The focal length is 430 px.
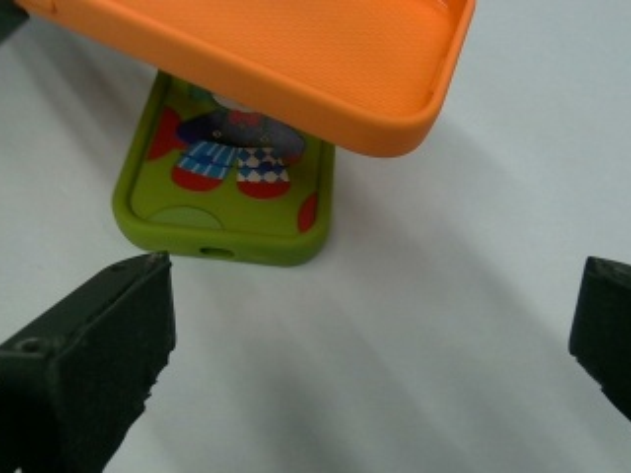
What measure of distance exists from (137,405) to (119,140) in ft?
0.431

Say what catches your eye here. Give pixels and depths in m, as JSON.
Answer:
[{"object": "green case", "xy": [223, 211], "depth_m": 0.149}]

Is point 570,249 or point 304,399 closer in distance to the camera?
point 304,399

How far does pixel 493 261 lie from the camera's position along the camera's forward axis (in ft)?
0.533

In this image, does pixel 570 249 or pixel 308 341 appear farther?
pixel 570 249

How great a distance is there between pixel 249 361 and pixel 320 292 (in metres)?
0.033

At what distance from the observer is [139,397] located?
72mm

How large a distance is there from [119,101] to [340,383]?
0.146m

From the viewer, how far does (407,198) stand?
0.173 metres

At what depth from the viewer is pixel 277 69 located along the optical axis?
10.8cm

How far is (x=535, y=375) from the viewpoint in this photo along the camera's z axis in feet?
0.467

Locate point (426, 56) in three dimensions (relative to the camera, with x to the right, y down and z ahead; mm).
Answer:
(31, -50, 118)

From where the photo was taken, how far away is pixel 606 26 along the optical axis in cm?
24.6

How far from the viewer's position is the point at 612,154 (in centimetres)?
19.5

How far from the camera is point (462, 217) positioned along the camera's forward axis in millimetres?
171

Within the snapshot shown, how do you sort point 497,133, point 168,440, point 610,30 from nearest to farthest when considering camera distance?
1. point 168,440
2. point 497,133
3. point 610,30

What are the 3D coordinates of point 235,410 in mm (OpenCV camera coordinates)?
(-24, 53, 130)

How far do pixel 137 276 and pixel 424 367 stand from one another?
102 mm
